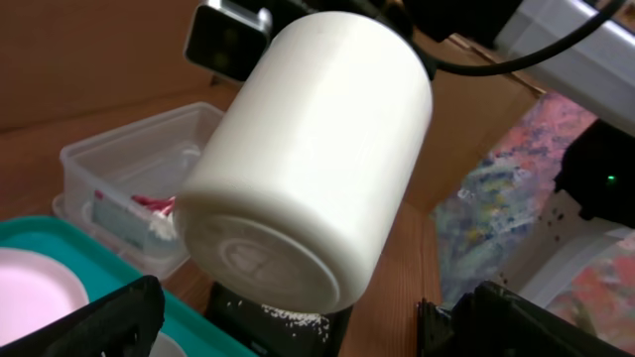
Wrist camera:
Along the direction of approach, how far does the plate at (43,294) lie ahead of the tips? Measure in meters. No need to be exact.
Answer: 0.18 m
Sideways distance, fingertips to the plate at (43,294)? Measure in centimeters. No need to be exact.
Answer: Left 29 cm
